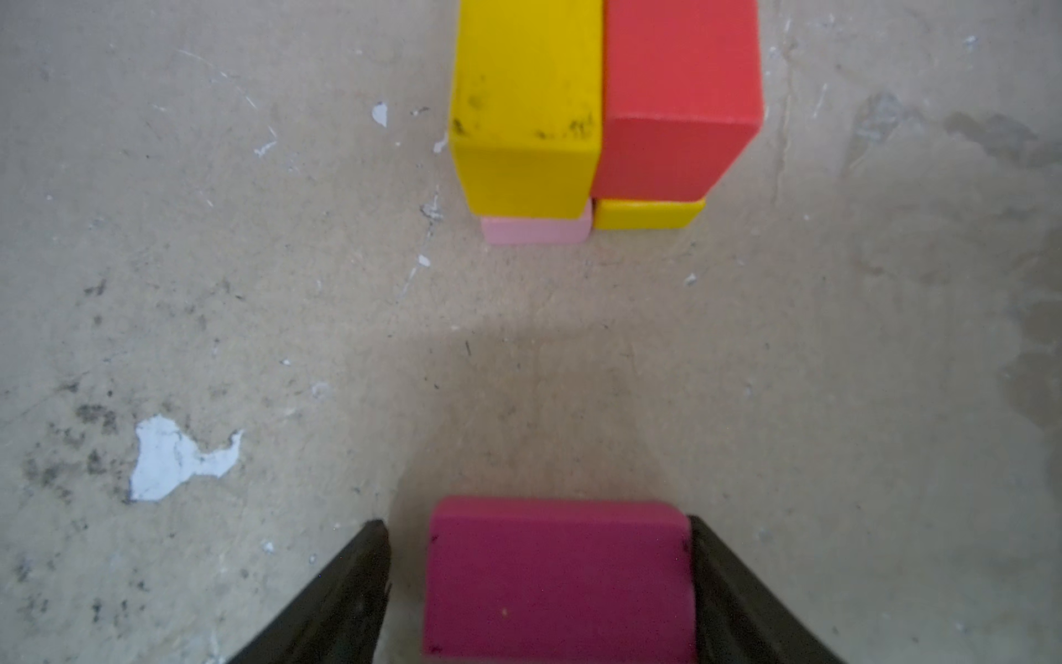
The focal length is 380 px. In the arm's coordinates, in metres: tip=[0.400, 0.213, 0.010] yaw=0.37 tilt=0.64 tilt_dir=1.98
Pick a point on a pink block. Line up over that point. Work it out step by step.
Pink block: at (558, 579)
Going straight down, the gripper lands at: (526, 543)
Error right in the image ≈ 0.007 m
Error up in the image ≈ -0.003 m
Image right, in the arm's axes = (cos(yaw), sin(yaw)) = (cos(0.37), sin(0.37)) = (0.932, 0.362)
Image up, in the arm's axes = (-sin(yaw), cos(yaw)) = (-0.362, 0.932)
Move = error right · image right + error up · image up = 0.007 · (0.932, 0.362) + (-0.003) · (-0.362, 0.932) = (0.008, 0.000) m
New position = tip + move = (0.400, 0.213) + (0.008, 0.000) = (0.408, 0.213) m
Length of the move = √(0.008² + 0.000²) = 0.008 m
Already lined up (within 0.02 m)? 0.008 < 0.02, so yes
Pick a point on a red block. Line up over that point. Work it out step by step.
Red block: at (683, 91)
Going straight down, the gripper lands at: (526, 543)
Error right in the image ≈ 0.029 m
Error up in the image ≈ 0.084 m
Image right, in the arm's axes = (cos(yaw), sin(yaw)) = (cos(0.37), sin(0.37)) = (0.932, 0.362)
Image up, in the arm's axes = (-sin(yaw), cos(yaw)) = (-0.362, 0.932)
Move = error right · image right + error up · image up = 0.029 · (0.932, 0.362) + 0.084 · (-0.362, 0.932) = (-0.003, 0.089) m
New position = tip + move = (0.400, 0.213) + (-0.003, 0.089) = (0.397, 0.302) m
Length of the move = √((-0.003)² + 0.089²) = 0.089 m
Already lined up (within 0.02 m)? 0.089 ≥ 0.02, so no
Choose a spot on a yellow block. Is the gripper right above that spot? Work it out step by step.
Yellow block: at (525, 102)
Going straight down, the gripper lands at: (526, 543)
Error right in the image ≈ 0.001 m
Error up in the image ≈ 0.082 m
Image right, in the arm's axes = (cos(yaw), sin(yaw)) = (cos(0.37), sin(0.37)) = (0.932, 0.362)
Image up, in the arm's axes = (-sin(yaw), cos(yaw)) = (-0.362, 0.932)
Move = error right · image right + error up · image up = 0.001 · (0.932, 0.362) + 0.082 · (-0.362, 0.932) = (-0.029, 0.077) m
New position = tip + move = (0.400, 0.213) + (-0.029, 0.077) = (0.371, 0.290) m
Length of the move = √((-0.029)² + 0.077²) = 0.082 m
Lined up (within 0.02 m)? 0.082 ≥ 0.02, so no
